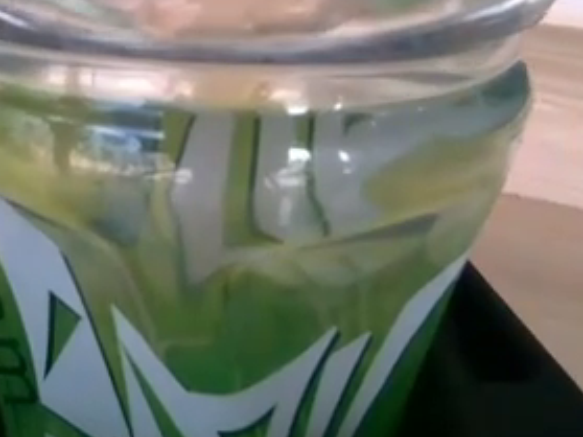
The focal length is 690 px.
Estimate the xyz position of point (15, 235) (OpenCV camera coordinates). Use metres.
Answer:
(-0.029, 0.002, 0.067)

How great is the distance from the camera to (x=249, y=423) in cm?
7.7

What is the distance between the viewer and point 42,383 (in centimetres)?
7.5

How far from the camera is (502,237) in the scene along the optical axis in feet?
1.685

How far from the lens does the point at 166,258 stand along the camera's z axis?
6.7 centimetres

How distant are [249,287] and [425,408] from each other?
0.032m

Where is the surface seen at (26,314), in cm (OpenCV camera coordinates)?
(-2.9, 1.1, 7.1)

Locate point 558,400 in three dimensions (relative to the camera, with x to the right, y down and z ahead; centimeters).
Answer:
(2.9, 2.0, 8.4)

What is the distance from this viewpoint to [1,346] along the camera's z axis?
7.4 cm

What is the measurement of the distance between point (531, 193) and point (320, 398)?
50.9 cm

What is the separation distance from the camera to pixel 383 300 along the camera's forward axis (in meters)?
0.077

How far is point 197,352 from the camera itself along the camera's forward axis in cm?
7.1

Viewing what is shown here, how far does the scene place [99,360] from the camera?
0.235 feet

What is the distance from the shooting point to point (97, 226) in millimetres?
66
